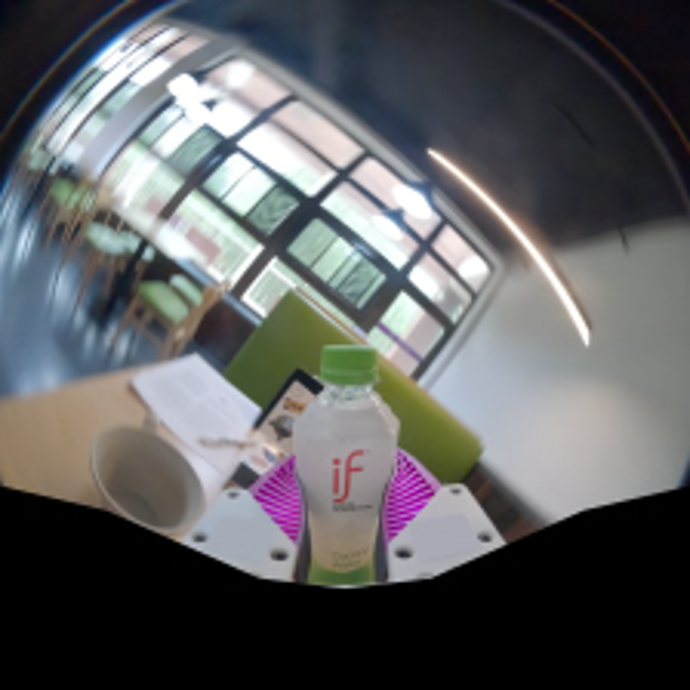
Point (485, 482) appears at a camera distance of 1.1 metres.
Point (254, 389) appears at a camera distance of 1.2 metres.
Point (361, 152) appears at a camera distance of 2.7 metres.
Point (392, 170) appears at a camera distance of 2.8 metres.
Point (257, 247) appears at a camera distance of 2.8 metres.
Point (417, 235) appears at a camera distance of 3.0 metres.
